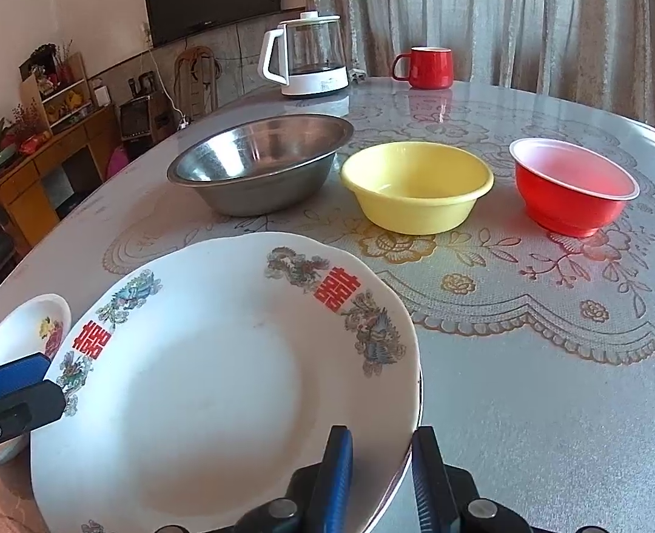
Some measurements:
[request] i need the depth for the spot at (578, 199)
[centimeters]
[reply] 22 cm
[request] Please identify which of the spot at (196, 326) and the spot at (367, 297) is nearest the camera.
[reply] the spot at (367, 297)
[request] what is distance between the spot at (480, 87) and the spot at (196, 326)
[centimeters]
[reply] 74 cm
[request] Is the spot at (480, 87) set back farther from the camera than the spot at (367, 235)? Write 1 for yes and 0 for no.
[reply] 1
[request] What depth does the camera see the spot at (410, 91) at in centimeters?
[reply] 65 cm
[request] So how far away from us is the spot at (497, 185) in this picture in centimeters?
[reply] 33 cm
